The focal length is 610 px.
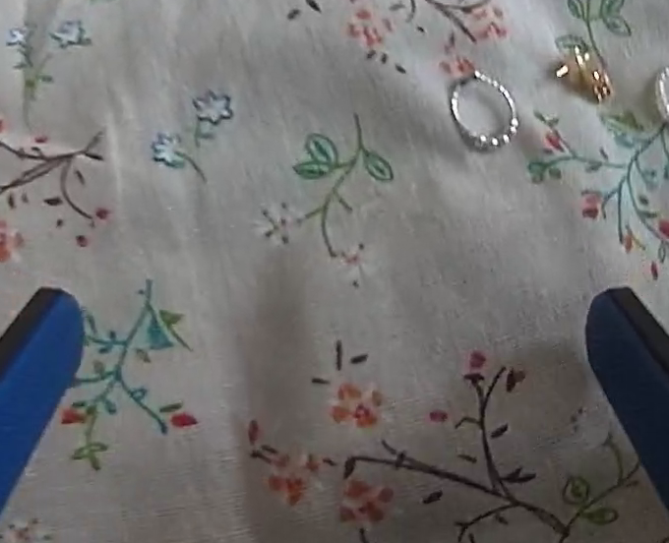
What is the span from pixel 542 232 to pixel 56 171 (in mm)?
114

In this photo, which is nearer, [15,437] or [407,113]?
[15,437]

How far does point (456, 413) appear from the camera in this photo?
0.118 meters

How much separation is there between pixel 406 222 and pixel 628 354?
56mm

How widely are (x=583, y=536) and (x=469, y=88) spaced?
0.348ft

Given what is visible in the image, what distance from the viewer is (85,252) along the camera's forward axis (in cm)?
13.1

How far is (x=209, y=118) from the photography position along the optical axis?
0.137 meters

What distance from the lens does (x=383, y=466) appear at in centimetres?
11.5

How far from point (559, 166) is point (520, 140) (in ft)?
0.037

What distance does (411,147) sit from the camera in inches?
5.34

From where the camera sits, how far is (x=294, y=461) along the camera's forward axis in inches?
4.58

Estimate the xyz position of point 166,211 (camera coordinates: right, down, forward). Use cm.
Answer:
(-3.8, -1.3, 13.3)

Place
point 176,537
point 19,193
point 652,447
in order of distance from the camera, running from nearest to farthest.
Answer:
point 652,447
point 176,537
point 19,193

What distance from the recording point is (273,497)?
11.5 cm

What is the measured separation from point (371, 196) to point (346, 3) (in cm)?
5.2

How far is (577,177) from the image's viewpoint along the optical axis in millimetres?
132

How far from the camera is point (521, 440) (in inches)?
4.51

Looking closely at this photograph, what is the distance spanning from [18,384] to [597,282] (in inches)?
4.47

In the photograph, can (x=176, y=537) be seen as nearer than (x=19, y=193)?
Yes

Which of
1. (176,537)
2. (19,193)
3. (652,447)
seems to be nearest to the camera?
(652,447)

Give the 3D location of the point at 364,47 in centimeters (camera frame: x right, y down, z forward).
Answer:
(0.7, -5.4, 14.0)

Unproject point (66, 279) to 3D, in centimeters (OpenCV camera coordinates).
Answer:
(-6.1, 0.4, 12.9)

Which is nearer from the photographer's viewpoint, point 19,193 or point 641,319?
point 641,319
